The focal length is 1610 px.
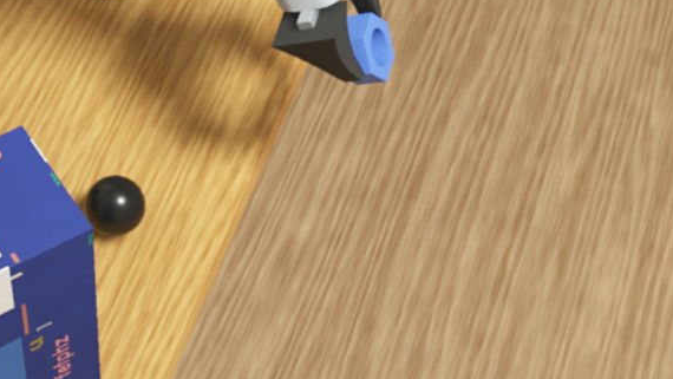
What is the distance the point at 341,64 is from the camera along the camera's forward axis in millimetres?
950

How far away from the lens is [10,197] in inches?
32.76

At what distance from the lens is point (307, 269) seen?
179.7cm

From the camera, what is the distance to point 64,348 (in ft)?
2.965
